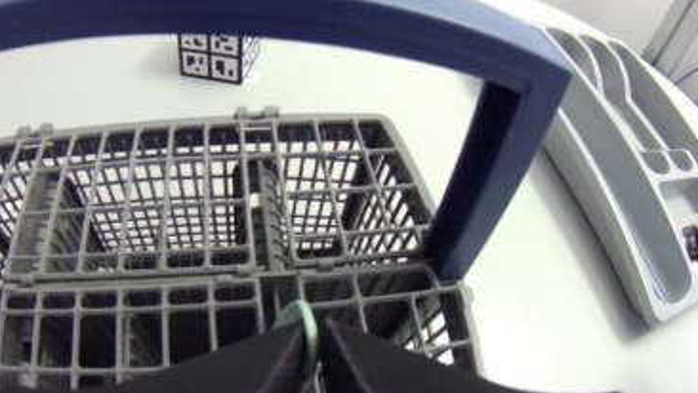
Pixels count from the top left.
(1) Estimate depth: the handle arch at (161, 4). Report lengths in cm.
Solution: I'd say 4.9 cm.
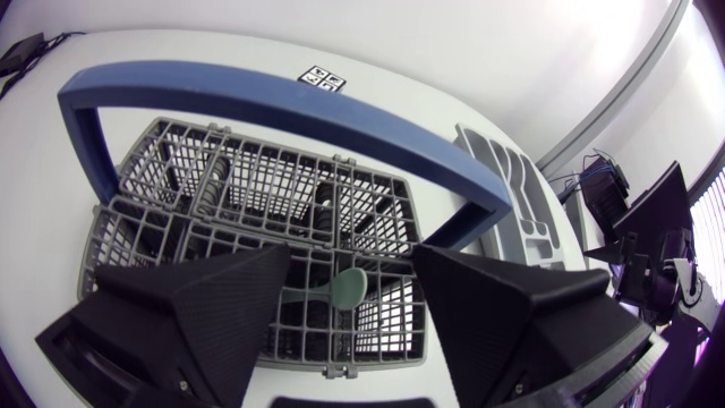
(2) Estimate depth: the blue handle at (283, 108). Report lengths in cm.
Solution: I'd say 6.2 cm.
